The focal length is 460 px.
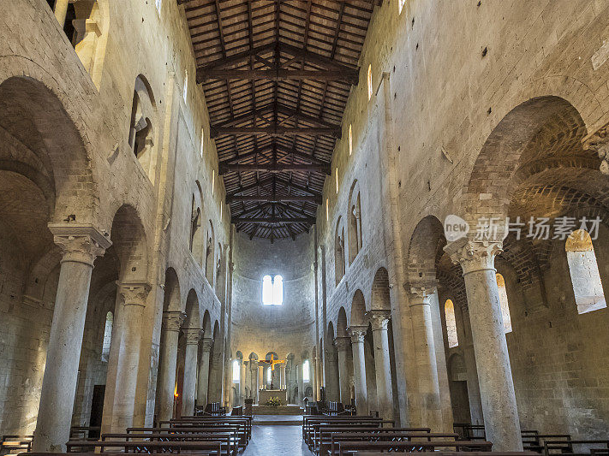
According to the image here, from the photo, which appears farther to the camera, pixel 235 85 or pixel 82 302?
pixel 235 85

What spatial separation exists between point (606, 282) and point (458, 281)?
23.4ft

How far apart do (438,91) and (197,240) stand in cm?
1264

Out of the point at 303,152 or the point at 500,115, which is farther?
the point at 303,152

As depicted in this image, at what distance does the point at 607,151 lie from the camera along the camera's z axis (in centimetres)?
528

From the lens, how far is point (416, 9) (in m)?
12.0

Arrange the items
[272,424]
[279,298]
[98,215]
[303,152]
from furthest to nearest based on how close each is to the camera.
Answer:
[279,298], [303,152], [272,424], [98,215]

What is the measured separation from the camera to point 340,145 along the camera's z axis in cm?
2338

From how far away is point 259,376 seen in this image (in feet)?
111

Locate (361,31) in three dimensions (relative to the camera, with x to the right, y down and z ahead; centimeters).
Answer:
(219, -753, 1763)

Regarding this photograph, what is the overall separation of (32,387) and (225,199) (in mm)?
17135

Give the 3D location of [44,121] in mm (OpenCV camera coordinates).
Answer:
(-4245, -1731, 7363)

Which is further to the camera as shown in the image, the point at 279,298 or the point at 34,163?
the point at 279,298

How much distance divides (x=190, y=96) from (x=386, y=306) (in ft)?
35.3

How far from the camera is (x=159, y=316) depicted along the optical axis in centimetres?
1236

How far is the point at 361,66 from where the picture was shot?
18.7m

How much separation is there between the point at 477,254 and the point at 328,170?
59.5 feet

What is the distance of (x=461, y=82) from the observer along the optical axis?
9.13 meters

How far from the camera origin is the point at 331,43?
18524 millimetres

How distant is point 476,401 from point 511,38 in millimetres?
14365

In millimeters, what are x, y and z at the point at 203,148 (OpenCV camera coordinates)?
(-4573, -3599, 20625)

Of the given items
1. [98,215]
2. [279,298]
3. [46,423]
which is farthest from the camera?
[279,298]

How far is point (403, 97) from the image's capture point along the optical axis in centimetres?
1301
